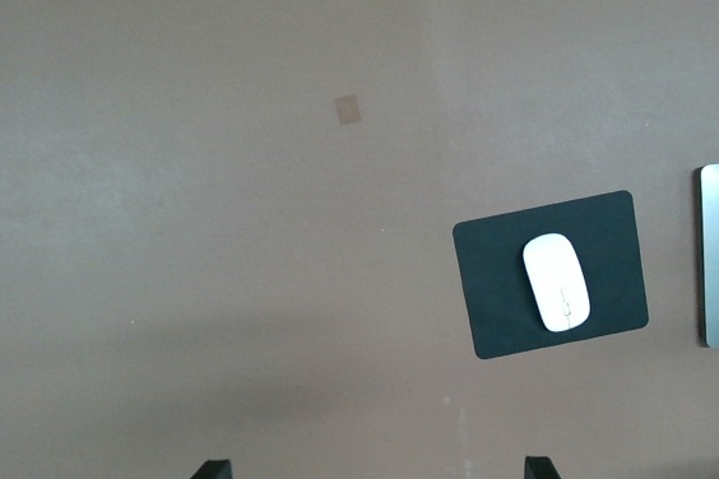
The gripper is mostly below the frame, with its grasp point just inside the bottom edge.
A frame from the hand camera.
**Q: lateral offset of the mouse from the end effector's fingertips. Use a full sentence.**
The horizontal offset in the image from the tool tip to the mouse is 166mm right.

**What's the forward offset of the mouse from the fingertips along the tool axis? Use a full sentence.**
The fingertips would draw level with the mouse after a forward move of 397mm.

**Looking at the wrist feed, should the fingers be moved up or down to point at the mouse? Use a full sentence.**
Going by the hand-eye camera, the hand must shift toward the mouse up.

